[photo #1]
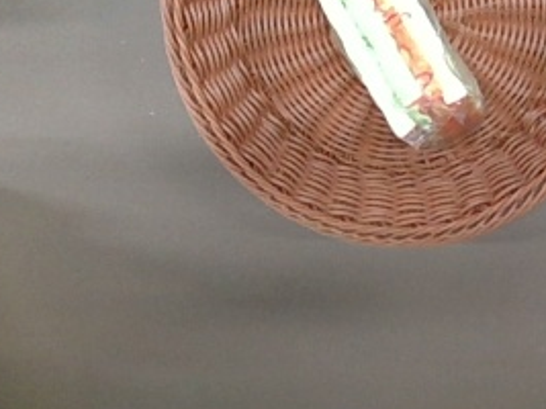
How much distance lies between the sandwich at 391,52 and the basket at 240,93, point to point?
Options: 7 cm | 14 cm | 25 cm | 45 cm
14 cm
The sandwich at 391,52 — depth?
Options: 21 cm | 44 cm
44 cm
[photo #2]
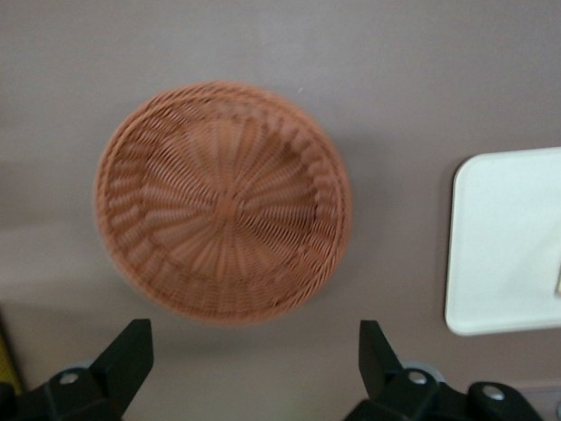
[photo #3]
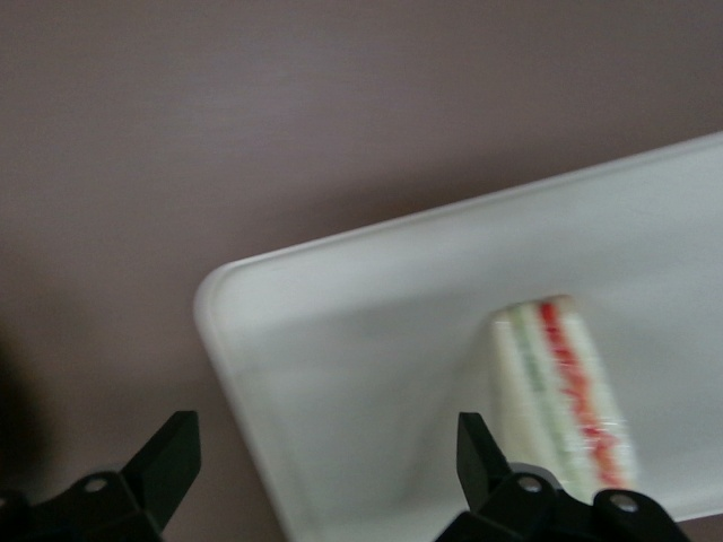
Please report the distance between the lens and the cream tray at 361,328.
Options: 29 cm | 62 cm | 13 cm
29 cm
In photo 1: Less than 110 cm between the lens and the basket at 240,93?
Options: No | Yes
Yes
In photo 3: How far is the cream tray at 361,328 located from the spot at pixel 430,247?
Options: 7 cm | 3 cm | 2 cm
7 cm
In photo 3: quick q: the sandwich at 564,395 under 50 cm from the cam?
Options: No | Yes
Yes
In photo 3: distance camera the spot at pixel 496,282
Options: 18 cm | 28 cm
28 cm
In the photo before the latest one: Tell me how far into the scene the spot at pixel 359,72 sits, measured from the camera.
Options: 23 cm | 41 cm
41 cm
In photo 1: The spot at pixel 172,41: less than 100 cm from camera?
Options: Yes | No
Yes
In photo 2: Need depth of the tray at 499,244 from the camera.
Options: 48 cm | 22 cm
48 cm
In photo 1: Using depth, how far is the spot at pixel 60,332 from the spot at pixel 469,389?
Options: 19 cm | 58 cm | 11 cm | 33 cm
33 cm
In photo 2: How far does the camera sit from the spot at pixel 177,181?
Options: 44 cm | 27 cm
44 cm
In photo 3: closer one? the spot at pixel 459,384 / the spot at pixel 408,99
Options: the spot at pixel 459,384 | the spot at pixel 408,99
the spot at pixel 408,99
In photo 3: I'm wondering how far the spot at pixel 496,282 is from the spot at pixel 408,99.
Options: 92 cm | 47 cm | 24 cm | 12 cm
12 cm
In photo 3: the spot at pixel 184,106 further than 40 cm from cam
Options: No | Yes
No
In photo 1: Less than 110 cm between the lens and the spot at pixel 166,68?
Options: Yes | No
Yes
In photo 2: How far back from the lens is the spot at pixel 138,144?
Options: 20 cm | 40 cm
40 cm
